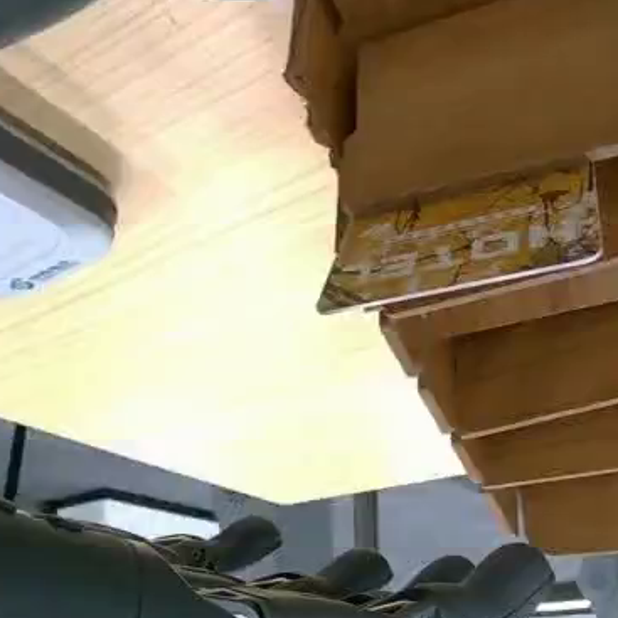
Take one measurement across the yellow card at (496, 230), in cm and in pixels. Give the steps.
True size ~ 5.3 cm
Endpoints: (334, 261), (599, 211)
Size in pixels = sqrt((599 - 334)**2 + (261 - 211)**2) = 270 px
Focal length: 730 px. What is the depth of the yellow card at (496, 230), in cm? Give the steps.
Distance = focal length * true size / size in pixels = 730 * 5.3 / 270 = 14.3 cm
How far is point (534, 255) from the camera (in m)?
0.128
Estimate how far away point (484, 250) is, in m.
0.136
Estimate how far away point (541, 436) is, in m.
0.231
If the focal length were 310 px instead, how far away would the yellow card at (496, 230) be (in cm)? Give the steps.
Distance = focal length * true size / size in pixels = 310 * 5.3 / 270 = 6.1 cm
